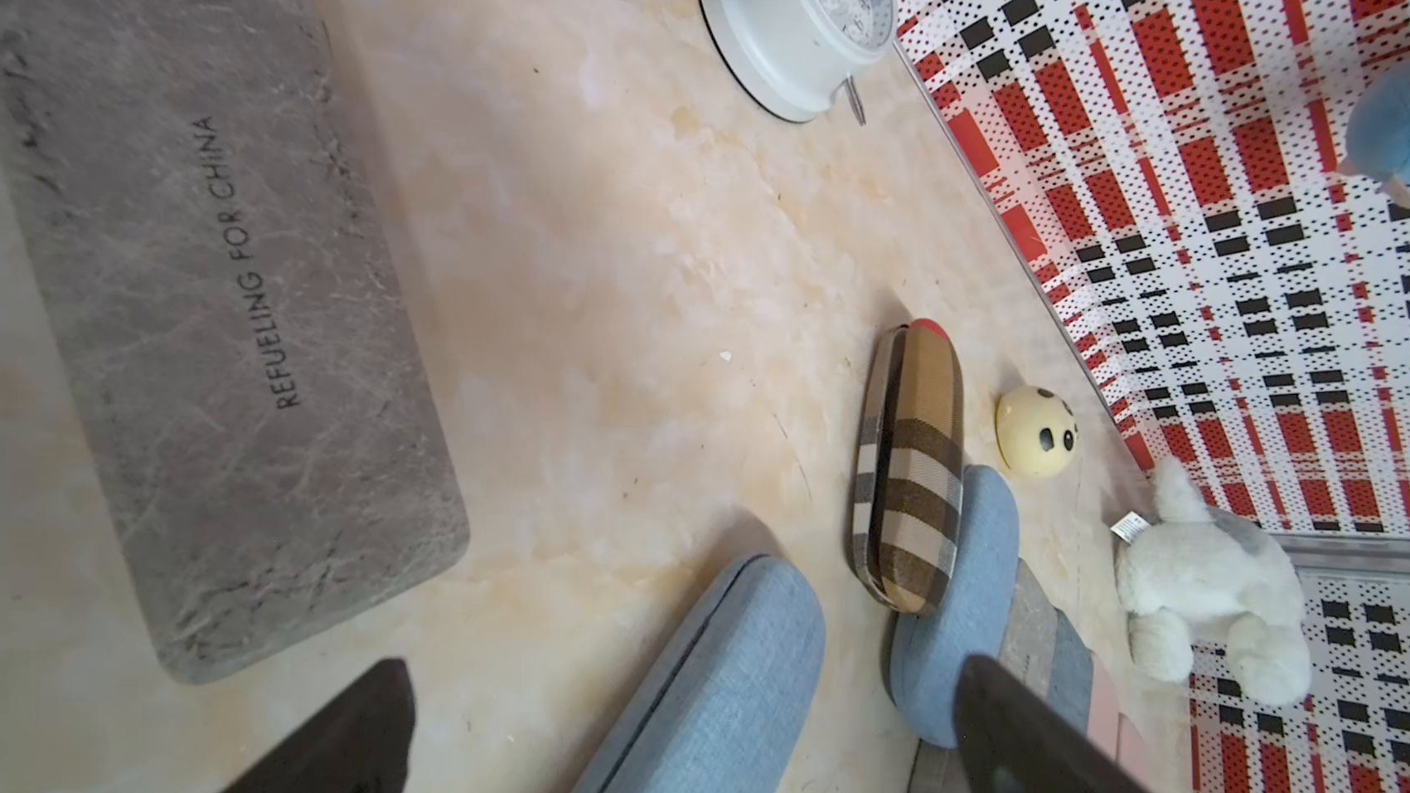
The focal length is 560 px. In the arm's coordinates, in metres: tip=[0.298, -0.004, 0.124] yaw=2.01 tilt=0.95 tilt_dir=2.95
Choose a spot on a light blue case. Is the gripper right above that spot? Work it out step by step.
Light blue case: at (695, 738)
Going straight down, the gripper lands at: (456, 608)
Error right in the image: about 0.072 m
Error up in the image: about -0.042 m
Image right, in the arm's axes = (cos(yaw), sin(yaw)) = (cos(2.01), sin(2.01)) = (-0.425, 0.905)
Image up, in the arm's axes = (-sin(yaw), cos(yaw)) = (-0.905, -0.425)
Move = error right * image right + error up * image up = 0.072 * (-0.425, 0.905) + (-0.042) * (-0.905, -0.425) = (0.007, 0.083) m
Target = tip + move = (0.298, -0.004) + (0.007, 0.083) = (0.305, 0.079) m
Length of the move = sqrt(0.007^2 + 0.083^2) = 0.083 m
Lined up (within 0.02 m)? 0.083 >= 0.02, so no
